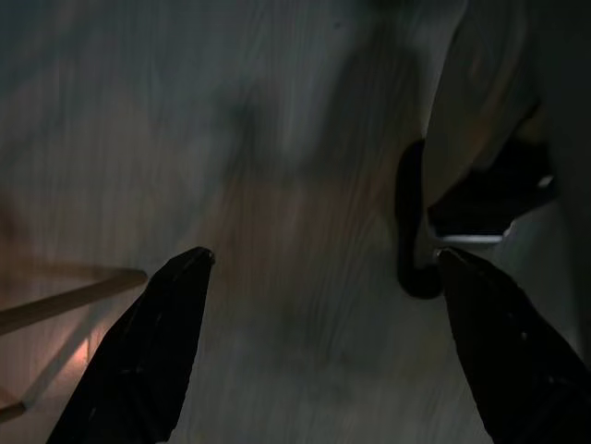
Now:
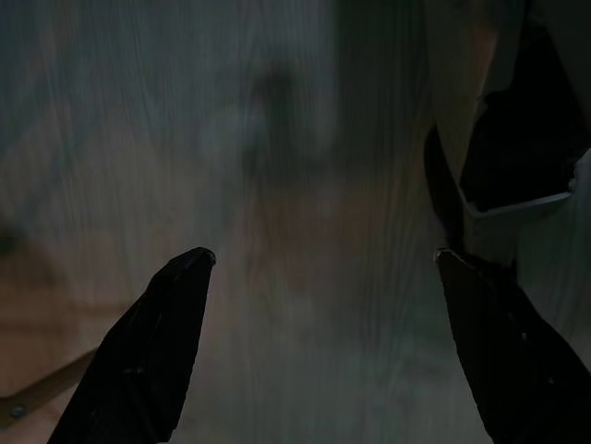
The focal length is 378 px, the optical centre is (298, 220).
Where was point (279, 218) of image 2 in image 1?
[253, 206]
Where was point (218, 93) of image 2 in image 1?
[220, 87]
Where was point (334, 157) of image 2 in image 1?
[311, 160]
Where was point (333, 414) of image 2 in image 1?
[270, 398]
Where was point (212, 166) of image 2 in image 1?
[201, 149]
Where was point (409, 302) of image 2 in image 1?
[354, 298]
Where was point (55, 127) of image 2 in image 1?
[56, 86]
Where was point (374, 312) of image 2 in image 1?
[323, 303]
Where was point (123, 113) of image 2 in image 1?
[127, 86]
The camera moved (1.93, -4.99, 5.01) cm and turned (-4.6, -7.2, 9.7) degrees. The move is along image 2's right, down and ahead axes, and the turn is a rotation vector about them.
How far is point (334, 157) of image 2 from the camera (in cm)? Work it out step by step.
Match in image 1: (311, 160)
Lens distortion: small
Corrected for the turn = (311, 160) rotated by (4.6, 7.2, -9.7) degrees = (346, 122)
Shift in y = 122 - 157 = -35 px
Pixels from centre = 122 - 220 = -98 px
Depth = (focal length · move down - pixels from centre · move ahead) / shift = (378 · (-4.99) - (-98) · 5.01) / (-35) = (-1886.22 - (-490.98)) / (-35) = -1395.24 / (-35) = 39.9 cm
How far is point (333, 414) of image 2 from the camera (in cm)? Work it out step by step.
Match in image 1: (270, 398)
Lens distortion: small
Corrected for the turn = (270, 398) rotated by (4.6, 7.2, -9.7) degrees = (344, 361)
Shift in y = 361 - 414 = -53 px
Pixels from centre = 361 - 220 = 141 px
Depth = (focal length · move down - pixels from centre · move ahead) / shift = (378 · (-4.99) - 141 · 5.01) / (-53) = (-1886.22 - 706.41) / (-53) = -2592.63 / (-53) = 48.9 cm
